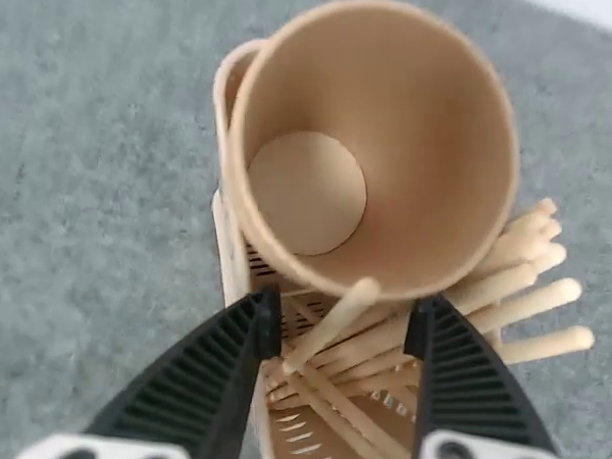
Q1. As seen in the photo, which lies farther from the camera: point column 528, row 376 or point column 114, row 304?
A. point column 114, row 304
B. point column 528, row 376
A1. B.

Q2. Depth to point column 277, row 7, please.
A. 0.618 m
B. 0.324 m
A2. B.

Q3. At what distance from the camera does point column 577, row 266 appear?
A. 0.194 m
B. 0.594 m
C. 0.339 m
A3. C.

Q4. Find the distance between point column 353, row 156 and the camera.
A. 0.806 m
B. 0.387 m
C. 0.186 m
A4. C.

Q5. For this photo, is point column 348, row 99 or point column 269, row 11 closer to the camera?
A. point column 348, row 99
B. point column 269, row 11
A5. A.

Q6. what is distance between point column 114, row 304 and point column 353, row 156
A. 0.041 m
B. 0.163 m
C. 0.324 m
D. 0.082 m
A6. B.

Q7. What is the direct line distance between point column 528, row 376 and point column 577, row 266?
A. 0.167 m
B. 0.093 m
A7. B.

